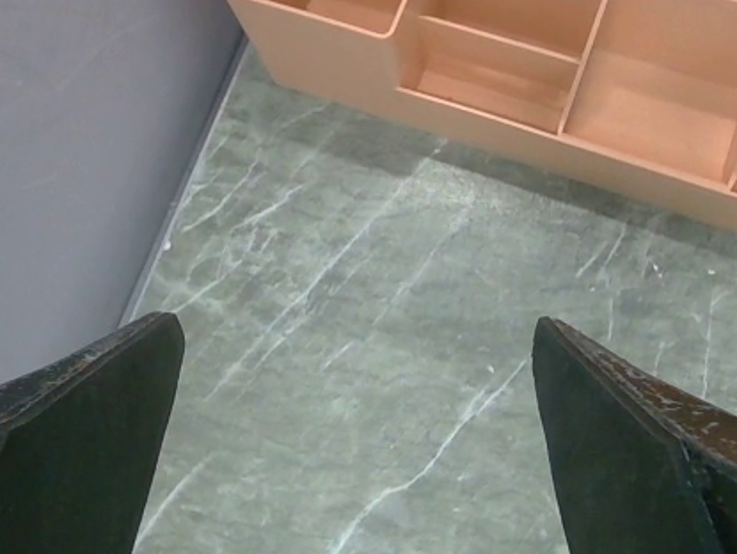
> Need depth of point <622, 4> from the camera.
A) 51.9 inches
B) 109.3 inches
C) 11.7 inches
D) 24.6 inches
C)
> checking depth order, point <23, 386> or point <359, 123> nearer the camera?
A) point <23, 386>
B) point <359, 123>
A)
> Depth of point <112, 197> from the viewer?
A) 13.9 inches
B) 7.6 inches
A)
